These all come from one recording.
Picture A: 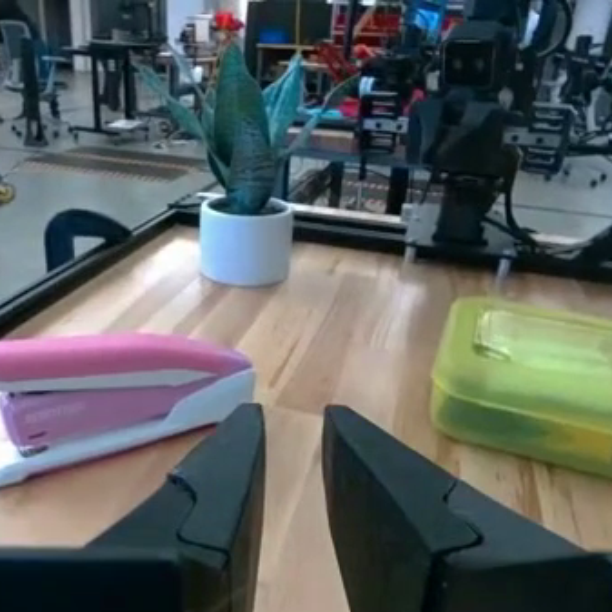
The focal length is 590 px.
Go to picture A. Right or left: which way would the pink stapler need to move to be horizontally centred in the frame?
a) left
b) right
b) right
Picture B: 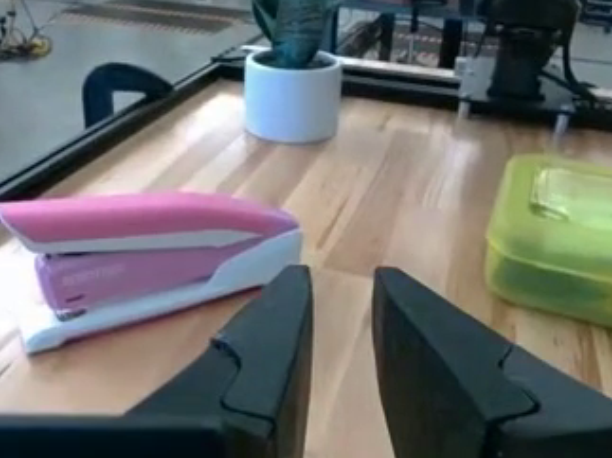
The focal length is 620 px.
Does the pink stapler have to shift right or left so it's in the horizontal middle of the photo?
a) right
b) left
a) right
